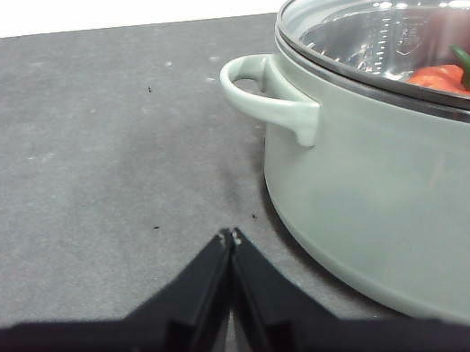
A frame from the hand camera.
Input: compared to the lid at [403, 24], is the steamer at [385, 205] farther from or closer to the camera?
Output: closer
Input: Horizontally in the photo, is the path from the pumpkin at [465, 79] to the steamer at [385, 205] to the right or to the left?
Output: left
Input: Horizontally speaking, would a leftward step take the gripper toward the lid at [403, 24]? Return a boolean.
Output: false
Input: Which way does the steamer at [385, 205] have to go in the picture to reach the pumpkin at [465, 79]? Up or down?
Output: up
Input: Would 0.2 m of travel straight ahead put the fingertips further forward than the pumpkin at [465, 79]? Return a boolean.
Output: true
Input: For the lid at [403, 24] to reach the steamer at [385, 205], which vertical direction in the image does it need to move?
Output: down
